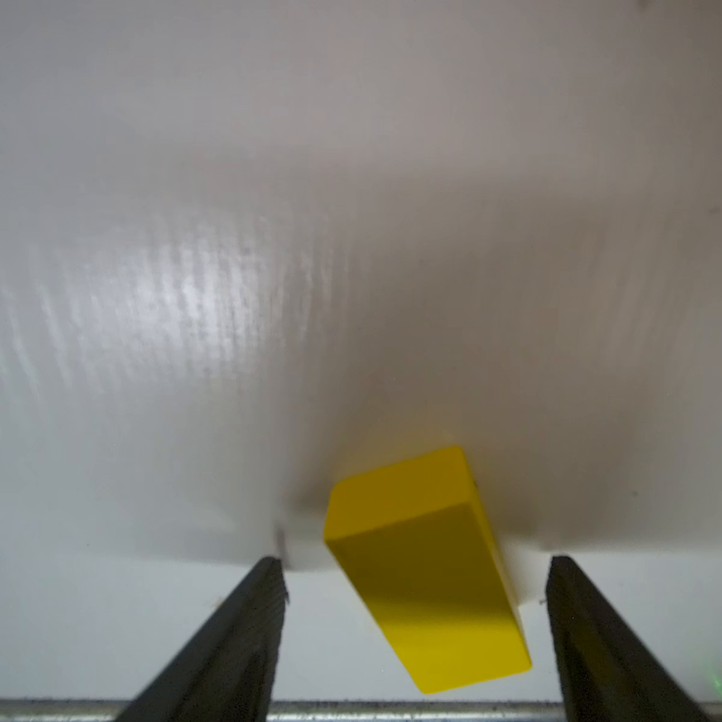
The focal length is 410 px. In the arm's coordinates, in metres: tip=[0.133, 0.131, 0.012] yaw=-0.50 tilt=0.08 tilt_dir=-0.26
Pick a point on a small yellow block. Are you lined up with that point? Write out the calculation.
Small yellow block: at (427, 562)
Where the gripper would land: (407, 588)
Error right in the picture ≈ 0.004 m
Error up in the picture ≈ 0.016 m
Picture right, in the arm's axes = (cos(yaw), sin(yaw)) = (cos(-0.50), sin(-0.50)) = (0.878, -0.479)
Picture up, in the arm's axes = (-sin(yaw), cos(yaw)) = (0.479, 0.878)
Move = error right · picture right + error up · picture up = 0.004 · (0.878, -0.479) + 0.016 · (0.479, 0.878) = (0.011, 0.012) m
New position = tip + move = (0.133, 0.131) + (0.011, 0.012) = (0.144, 0.143) m
Distance to move = √(0.011² + 0.012²) = 0.016 m
Lined up (within 0.02 m)? 0.016 < 0.02, so yes
